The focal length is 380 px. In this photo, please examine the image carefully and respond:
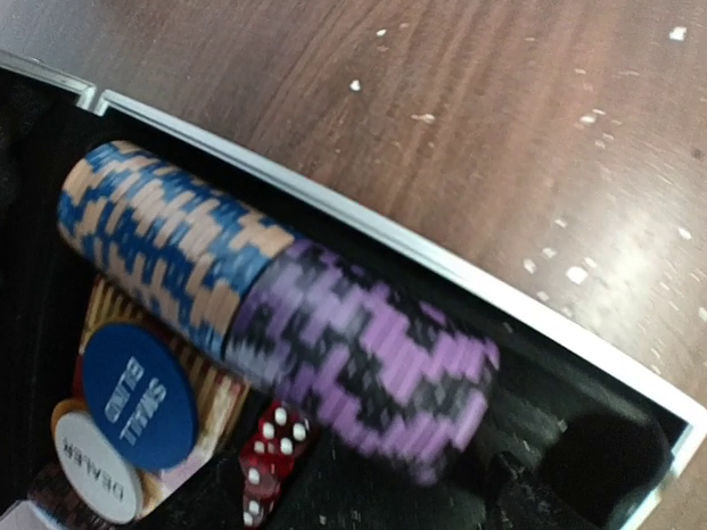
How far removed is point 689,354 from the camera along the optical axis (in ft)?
0.306

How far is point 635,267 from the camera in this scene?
0.098 m

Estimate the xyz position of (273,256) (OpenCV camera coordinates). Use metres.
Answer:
(-0.017, -0.002, 0.081)

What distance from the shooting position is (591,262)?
3.99 inches

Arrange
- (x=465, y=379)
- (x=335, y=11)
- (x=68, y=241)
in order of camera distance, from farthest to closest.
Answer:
(x=335, y=11)
(x=68, y=241)
(x=465, y=379)

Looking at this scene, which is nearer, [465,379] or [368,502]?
[465,379]

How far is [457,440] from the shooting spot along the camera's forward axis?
7.0 cm

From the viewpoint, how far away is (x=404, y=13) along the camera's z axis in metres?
0.110

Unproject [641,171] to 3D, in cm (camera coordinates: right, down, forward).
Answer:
(9.1, -3.1, 9.6)

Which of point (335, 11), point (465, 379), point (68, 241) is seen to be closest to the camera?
point (465, 379)

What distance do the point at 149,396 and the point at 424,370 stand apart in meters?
0.079

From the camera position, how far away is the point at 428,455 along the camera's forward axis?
70 millimetres

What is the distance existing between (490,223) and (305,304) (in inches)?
2.44

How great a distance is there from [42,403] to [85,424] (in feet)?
0.105

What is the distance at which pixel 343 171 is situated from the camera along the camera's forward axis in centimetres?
11.7

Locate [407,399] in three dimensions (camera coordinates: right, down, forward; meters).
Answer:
(0.011, 0.027, 0.072)

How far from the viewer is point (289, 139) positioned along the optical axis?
0.393ft

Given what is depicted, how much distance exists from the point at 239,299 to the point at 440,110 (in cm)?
8.1

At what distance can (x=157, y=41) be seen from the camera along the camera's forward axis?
0.131 m

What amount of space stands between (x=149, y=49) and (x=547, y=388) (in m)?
0.196

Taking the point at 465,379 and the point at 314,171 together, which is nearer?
the point at 465,379
